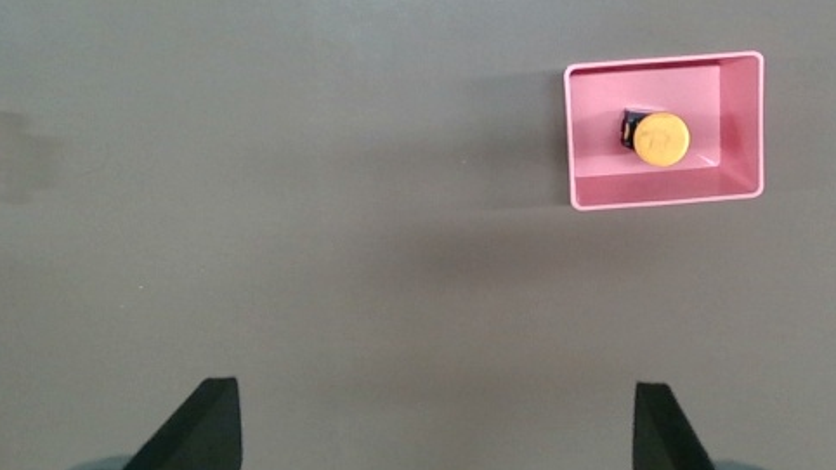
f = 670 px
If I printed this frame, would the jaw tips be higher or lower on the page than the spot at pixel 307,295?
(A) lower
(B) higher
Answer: (A) lower
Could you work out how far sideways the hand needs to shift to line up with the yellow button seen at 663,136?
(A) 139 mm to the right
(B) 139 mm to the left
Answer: (A) 139 mm to the right
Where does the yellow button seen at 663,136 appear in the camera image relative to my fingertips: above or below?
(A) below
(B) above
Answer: (B) above
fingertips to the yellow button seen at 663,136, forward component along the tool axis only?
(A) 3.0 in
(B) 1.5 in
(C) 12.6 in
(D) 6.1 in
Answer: (C) 12.6 in
